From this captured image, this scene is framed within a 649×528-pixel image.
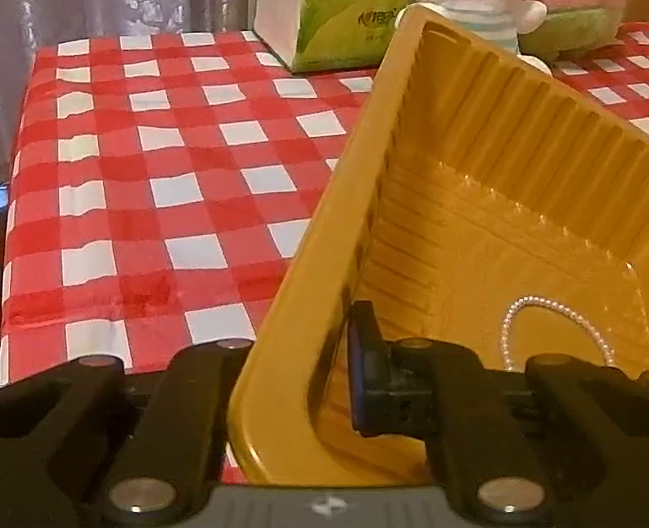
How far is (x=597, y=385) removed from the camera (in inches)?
3.40

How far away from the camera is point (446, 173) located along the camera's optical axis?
0.311m

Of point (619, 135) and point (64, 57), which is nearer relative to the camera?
point (619, 135)

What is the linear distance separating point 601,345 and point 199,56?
38.7 centimetres

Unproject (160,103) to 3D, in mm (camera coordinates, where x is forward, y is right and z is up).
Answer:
(428, -117, 112)

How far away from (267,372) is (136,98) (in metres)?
0.371

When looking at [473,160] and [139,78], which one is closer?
[473,160]

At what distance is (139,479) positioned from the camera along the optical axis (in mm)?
65

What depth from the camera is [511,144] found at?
11.94 inches

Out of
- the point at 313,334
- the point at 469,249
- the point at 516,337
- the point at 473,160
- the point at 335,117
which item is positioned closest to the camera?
the point at 313,334

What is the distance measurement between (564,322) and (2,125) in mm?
1467

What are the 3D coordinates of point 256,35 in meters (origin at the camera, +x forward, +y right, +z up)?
(0.533, -0.061, 0.202)

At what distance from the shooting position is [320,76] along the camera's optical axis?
0.482 meters

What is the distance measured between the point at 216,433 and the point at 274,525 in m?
0.023

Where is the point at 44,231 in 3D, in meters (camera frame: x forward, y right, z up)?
(0.312, -0.149, 0.013)

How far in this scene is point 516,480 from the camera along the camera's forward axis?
0.065m

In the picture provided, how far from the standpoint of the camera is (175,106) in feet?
1.402

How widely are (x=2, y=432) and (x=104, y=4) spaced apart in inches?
55.78

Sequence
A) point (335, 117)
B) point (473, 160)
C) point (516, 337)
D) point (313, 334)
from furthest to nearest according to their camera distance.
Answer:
point (335, 117), point (473, 160), point (516, 337), point (313, 334)

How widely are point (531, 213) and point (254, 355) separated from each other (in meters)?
0.240

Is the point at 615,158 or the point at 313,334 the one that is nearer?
the point at 313,334

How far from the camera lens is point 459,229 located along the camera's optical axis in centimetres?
28.4

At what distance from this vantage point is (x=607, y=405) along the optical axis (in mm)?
84
